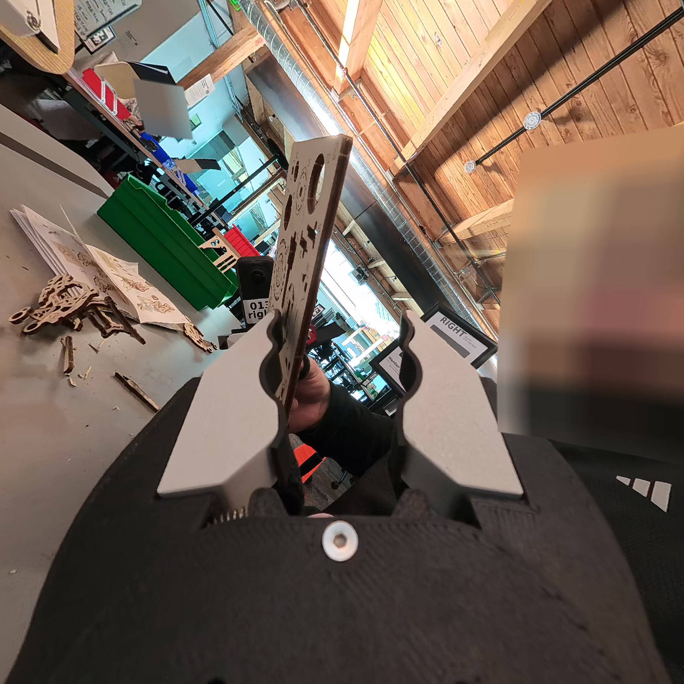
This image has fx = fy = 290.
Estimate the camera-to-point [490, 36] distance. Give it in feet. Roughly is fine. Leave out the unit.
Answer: 7
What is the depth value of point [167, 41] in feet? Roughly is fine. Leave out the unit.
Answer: 16
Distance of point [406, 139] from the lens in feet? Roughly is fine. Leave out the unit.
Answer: 13
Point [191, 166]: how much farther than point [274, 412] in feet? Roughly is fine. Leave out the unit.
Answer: 11
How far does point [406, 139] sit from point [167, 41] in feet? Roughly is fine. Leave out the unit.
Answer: 15
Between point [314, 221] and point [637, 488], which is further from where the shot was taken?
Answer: point [637, 488]
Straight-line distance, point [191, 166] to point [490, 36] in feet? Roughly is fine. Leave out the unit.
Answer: 10
